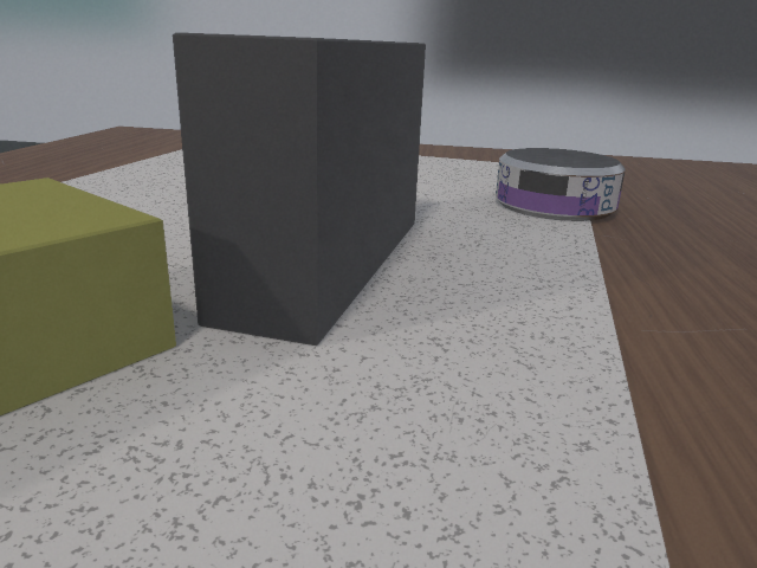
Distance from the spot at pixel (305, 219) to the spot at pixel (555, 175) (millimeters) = 230
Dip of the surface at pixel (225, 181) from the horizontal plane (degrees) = 90
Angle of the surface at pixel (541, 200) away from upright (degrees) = 0
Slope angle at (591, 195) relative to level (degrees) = 90
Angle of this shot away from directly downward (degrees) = 68
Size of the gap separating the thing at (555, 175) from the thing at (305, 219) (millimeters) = 78
